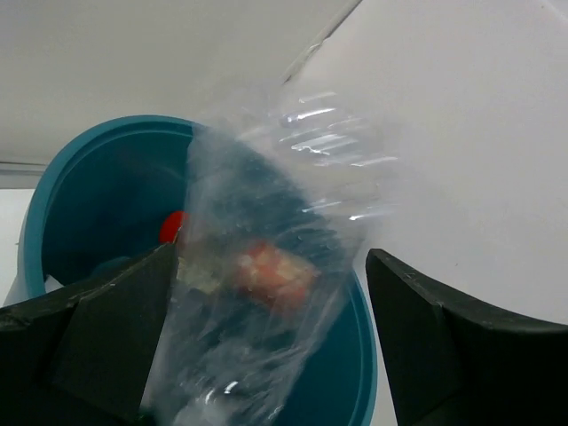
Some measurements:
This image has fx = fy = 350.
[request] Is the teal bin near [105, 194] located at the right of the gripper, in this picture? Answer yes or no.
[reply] no
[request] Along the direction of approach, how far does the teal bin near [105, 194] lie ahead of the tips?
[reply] The teal bin near [105, 194]: 0.090 metres.
